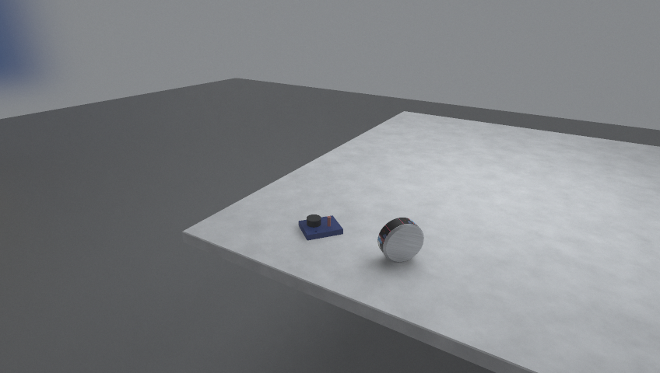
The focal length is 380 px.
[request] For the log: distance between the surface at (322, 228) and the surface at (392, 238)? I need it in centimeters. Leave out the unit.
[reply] 17.8
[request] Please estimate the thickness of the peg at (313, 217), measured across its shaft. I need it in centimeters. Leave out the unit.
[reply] 3.2
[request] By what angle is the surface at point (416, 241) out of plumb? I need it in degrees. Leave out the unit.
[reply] 0
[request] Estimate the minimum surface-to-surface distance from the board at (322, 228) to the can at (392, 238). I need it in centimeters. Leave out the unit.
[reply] 10.7
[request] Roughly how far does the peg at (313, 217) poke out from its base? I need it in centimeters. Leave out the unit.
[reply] 1.5
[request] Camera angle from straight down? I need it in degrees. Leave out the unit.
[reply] 66
